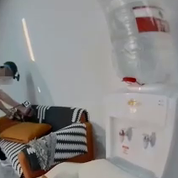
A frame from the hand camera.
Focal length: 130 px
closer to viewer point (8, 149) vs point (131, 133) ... point (131, 133)
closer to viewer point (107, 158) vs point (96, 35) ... point (107, 158)
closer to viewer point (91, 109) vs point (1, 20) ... point (91, 109)
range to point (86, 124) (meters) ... 1.021
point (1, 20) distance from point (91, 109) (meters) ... 2.081
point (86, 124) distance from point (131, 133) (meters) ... 0.530
